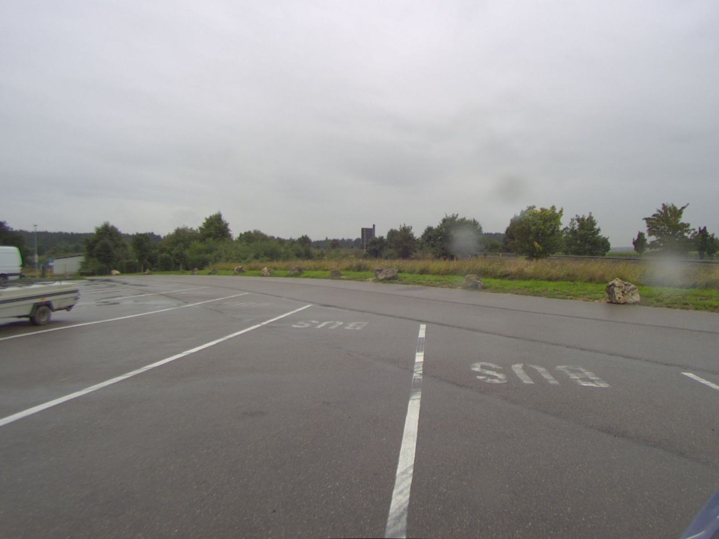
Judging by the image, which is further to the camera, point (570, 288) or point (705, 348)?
point (570, 288)

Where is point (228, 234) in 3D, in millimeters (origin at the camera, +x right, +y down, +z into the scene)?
(-23221, -5935, 80123)

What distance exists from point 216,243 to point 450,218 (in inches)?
1433

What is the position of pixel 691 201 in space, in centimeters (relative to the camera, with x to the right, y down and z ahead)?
(3915, -774, 5094)

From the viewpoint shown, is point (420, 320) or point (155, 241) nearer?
point (420, 320)

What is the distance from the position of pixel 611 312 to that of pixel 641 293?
3.59m

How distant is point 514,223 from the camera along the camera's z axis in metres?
46.9

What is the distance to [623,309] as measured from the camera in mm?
11317

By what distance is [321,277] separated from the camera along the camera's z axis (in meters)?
26.1

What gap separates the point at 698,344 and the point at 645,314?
3445mm

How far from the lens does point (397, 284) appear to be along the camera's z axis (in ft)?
65.0

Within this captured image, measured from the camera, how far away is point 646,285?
46.3 feet

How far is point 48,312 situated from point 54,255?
252 feet

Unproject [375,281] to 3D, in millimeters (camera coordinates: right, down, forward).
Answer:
(779, 565, 21529)

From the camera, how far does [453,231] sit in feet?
210

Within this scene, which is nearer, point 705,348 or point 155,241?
point 705,348

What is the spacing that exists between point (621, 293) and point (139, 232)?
205 feet

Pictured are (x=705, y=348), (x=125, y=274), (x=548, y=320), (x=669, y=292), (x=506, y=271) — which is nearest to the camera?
(x=705, y=348)

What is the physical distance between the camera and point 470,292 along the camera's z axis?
1608 cm

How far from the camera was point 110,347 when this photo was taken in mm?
7141

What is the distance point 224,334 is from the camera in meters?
8.51

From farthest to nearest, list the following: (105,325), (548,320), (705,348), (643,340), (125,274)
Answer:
(125,274)
(548,320)
(105,325)
(643,340)
(705,348)

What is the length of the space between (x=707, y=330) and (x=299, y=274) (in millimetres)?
23885
